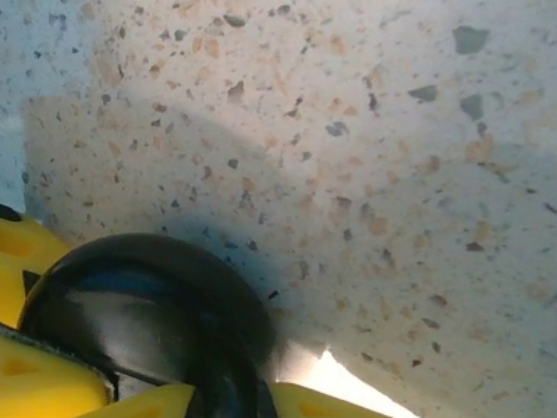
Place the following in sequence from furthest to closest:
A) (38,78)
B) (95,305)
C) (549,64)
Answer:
(38,78)
(95,305)
(549,64)

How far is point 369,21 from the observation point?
3.16 inches

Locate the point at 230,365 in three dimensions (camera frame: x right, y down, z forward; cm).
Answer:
(-0.8, 2.6, 9.0)

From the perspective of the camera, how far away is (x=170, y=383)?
9.3 centimetres

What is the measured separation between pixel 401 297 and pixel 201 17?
5.8 cm

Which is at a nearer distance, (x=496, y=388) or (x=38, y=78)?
(x=496, y=388)

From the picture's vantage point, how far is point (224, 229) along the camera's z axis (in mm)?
105

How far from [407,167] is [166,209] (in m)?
0.05

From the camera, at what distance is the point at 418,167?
0.272ft

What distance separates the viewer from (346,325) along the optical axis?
97 millimetres

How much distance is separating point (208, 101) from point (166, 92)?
1.0 cm

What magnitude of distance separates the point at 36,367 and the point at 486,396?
0.07 metres

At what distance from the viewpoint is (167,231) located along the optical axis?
113mm

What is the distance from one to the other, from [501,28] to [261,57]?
3.6 cm

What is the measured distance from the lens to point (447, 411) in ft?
0.30

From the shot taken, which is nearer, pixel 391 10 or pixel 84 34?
pixel 391 10

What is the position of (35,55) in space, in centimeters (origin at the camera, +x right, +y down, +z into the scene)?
(-5.6, -3.6, 12.0)

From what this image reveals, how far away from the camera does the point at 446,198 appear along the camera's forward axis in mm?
82

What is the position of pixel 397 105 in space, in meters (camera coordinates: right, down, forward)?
(0.017, -0.015, 0.082)

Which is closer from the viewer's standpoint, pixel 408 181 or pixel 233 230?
pixel 408 181

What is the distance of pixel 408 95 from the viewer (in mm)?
81

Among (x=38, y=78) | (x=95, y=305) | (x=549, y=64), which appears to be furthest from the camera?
(x=38, y=78)

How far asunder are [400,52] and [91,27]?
65 mm
